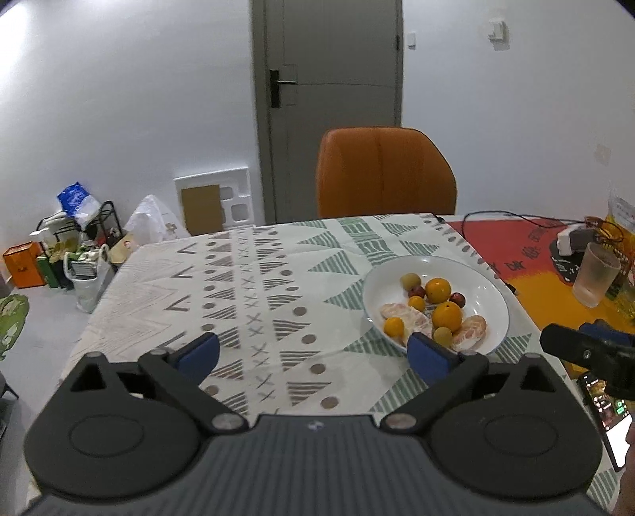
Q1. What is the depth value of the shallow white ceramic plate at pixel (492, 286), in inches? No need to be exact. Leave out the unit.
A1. 15

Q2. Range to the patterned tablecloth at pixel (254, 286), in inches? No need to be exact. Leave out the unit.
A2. 17

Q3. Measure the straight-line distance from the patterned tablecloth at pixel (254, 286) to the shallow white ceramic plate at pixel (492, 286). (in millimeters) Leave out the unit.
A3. 353

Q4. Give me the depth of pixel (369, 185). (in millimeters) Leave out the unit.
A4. 846

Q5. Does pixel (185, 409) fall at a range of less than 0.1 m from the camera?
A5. yes

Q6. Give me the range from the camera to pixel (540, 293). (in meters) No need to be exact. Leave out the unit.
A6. 0.41

